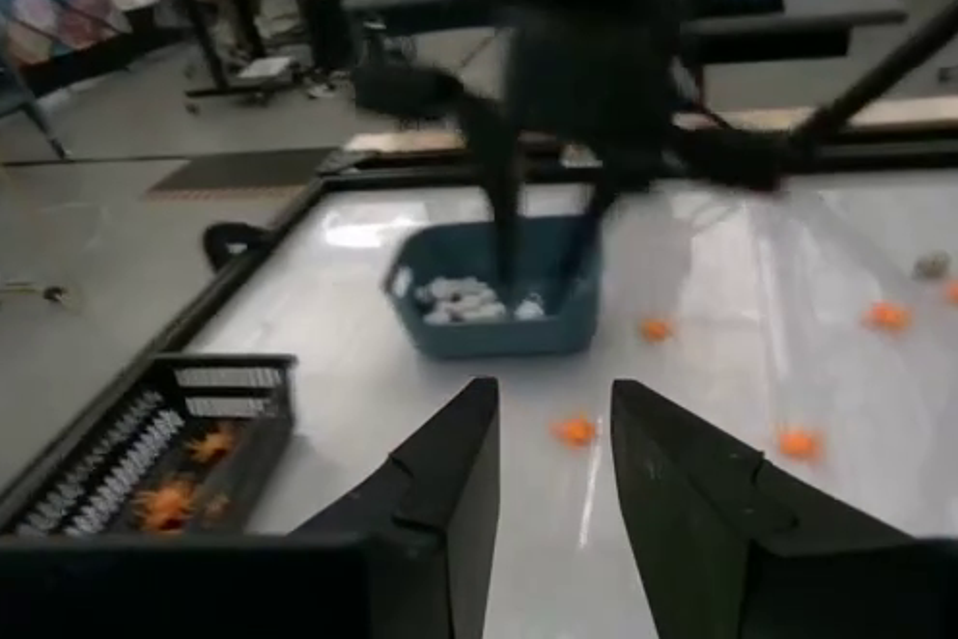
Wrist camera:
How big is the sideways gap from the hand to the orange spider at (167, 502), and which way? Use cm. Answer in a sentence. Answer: To line the gripper up with the orange spider at (167, 502), it needs to move 20.7 centimetres left.
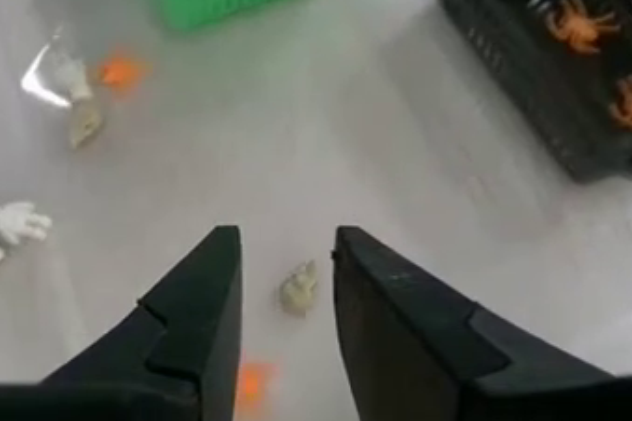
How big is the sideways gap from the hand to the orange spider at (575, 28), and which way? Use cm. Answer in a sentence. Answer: To line the gripper up with the orange spider at (575, 28), it needs to move 16.2 centimetres right.
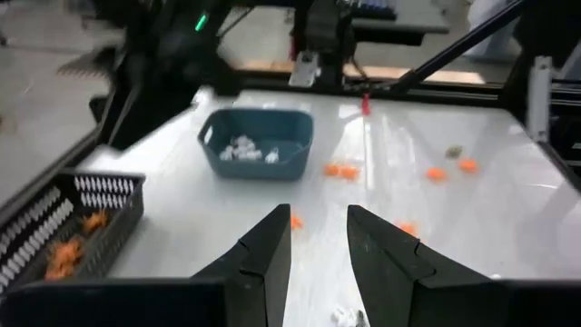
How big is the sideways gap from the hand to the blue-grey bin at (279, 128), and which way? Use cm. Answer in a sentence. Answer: To line the gripper up with the blue-grey bin at (279, 128), it needs to move 3.3 centimetres left.
